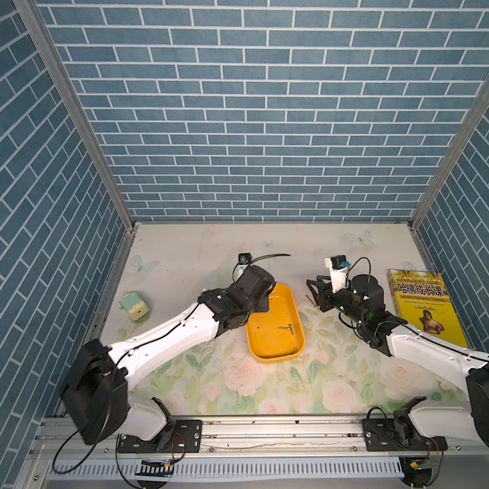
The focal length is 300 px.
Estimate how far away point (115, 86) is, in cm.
86.0
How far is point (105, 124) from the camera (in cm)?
94.3
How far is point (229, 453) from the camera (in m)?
0.731
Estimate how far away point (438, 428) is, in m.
0.580
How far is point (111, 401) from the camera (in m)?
0.405
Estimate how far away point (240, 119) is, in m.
0.932
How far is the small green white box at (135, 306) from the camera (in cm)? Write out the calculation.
Physical span ≈ 10.3 cm
Edge pixels: (122, 296), (148, 316)
Span in pixels = sqrt((148 - 122)^2 + (316 - 296)^2) = 33 px
Depth = focal length * physical span / span in pixels = 300 * 10.3 / 33 = 93.6 cm
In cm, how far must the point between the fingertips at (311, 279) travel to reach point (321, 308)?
11.0
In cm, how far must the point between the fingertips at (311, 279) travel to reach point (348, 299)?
14.8
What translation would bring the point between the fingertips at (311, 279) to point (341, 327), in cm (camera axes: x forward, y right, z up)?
8.9, 11.0, -16.1
